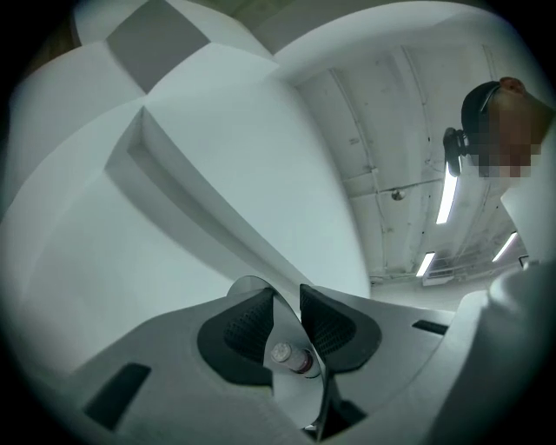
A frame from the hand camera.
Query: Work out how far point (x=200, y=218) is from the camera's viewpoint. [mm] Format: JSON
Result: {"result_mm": 420}
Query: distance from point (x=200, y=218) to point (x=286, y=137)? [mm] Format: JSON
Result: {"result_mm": 611}
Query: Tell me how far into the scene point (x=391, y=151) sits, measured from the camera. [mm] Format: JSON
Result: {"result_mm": 1171}
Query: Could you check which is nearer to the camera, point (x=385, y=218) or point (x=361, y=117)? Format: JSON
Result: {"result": "point (x=361, y=117)"}
